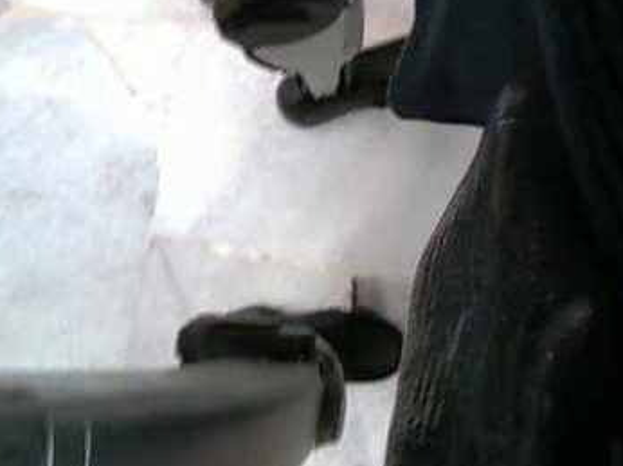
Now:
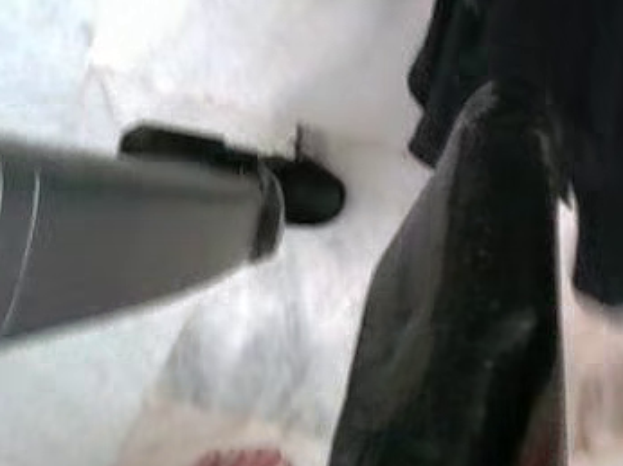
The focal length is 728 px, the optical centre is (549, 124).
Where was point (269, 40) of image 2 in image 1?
[319, 193]
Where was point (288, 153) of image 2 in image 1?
[345, 306]
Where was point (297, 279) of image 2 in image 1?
[363, 442]
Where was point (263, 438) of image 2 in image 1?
out of view
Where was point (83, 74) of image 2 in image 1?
[146, 245]
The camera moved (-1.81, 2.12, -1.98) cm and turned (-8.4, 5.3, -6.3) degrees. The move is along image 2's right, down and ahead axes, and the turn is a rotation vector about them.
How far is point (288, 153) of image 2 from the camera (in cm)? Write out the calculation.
Match in image 1: (345, 306)
Lens distortion: small
With the camera's turn undone = (345, 306) rotated by (8.4, -5.3, 6.3) degrees = (263, 173)
Shift in x = 263 − 288 = -25 px
Pixels from centre = 263 − 549 = -286 px
Depth = (focal length × move right − pixels from centre × move ahead) / shift = (728 × (-1.81) − (-286) × (-1.98)) / (-25) = (-1317.68 − 566.28) / (-25) = -1883.96 / (-25) = 75.4 cm
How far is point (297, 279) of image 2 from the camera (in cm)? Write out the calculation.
Match in image 1: (363, 442)
Lens distortion: small
With the camera's turn undone = (363, 442) rotated by (8.4, -5.3, 6.3) degrees = (273, 304)
Shift in y = 304 − 279 = 25 px
Pixels from centre = 304 − 124 = 180 px
Depth = (focal length × move down − pixels from centre × move ahead) / shift = (728 × 2.12 − 180 × (-1.98)) / 25 = (1543.36 − (-356.4)) / 25 = 1899.76 / 25 = 76.0 cm
